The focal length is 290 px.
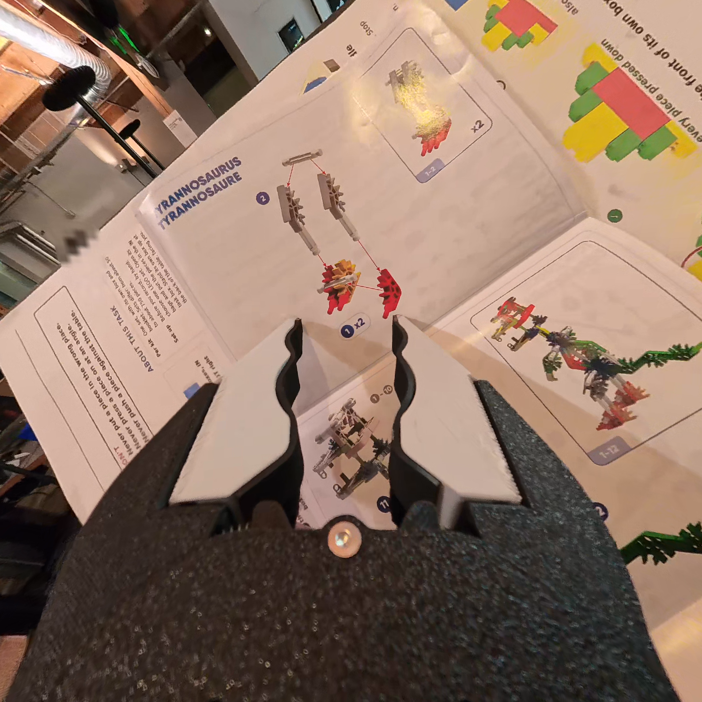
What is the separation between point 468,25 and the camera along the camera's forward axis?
154mm

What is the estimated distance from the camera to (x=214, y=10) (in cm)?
490.0

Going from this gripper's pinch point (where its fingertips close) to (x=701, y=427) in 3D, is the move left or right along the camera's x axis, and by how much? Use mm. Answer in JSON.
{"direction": "right", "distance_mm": 142}

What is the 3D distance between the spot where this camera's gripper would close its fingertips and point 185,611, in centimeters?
12.3

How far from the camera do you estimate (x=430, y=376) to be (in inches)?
3.74

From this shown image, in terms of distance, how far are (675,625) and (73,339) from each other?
1.045 ft

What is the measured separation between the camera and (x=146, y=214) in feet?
0.584

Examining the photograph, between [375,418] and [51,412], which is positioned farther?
[51,412]

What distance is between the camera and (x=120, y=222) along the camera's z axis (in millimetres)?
182

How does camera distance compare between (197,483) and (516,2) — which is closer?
(197,483)

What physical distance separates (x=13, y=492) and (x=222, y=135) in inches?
97.63

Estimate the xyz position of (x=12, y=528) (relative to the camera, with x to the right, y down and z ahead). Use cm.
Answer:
(-229.8, 120.8, 200.0)

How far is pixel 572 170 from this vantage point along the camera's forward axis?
0.472 ft

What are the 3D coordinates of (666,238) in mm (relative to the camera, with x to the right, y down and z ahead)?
(148, -52, 138)

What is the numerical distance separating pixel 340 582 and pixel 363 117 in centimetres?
19.9

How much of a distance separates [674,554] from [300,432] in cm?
16.1

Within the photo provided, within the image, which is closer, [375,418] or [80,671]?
[80,671]

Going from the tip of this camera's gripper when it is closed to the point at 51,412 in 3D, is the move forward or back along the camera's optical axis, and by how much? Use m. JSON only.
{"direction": "forward", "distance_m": 0.032}

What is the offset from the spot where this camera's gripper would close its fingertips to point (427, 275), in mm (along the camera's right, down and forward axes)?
(39, -24, 1)

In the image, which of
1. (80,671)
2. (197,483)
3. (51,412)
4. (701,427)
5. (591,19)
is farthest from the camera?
(51,412)

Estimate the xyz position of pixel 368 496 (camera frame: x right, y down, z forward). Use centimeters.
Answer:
(0.9, 7.4, 15.0)

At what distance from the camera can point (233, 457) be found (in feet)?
0.228

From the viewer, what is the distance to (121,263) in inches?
7.09

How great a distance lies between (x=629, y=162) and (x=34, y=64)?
6855mm

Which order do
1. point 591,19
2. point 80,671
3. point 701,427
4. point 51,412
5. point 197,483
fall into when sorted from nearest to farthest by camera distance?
point 80,671, point 197,483, point 701,427, point 591,19, point 51,412

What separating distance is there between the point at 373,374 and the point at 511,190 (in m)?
0.116

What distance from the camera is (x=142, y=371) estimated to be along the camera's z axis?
6.83 inches
